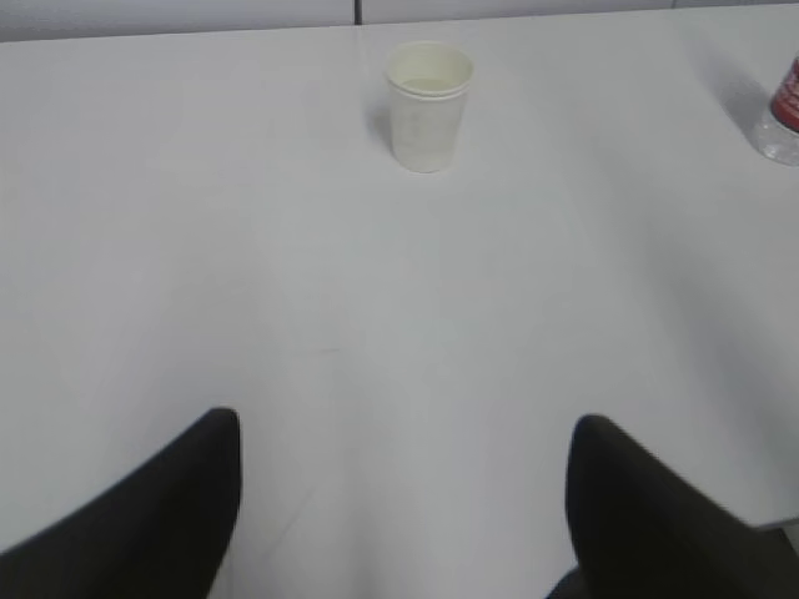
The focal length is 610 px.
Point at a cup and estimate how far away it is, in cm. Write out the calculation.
Location: (428, 74)
Edge pixels: (406, 168), (435, 43)
Size in the image = sqrt((435 - 406)**2 + (168 - 43)**2) = 128 px
Real size ~ 10.1 cm
Distance from the camera = focal length * real size / size in the image = 610 * 10.1 / 128 = 48.1 cm
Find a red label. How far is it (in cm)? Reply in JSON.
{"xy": [787, 99], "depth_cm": 50.7}
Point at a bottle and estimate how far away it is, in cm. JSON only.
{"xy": [775, 136], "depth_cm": 53.1}
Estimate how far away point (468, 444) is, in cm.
36.5
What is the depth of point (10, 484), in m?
0.34
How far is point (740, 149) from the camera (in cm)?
55.7
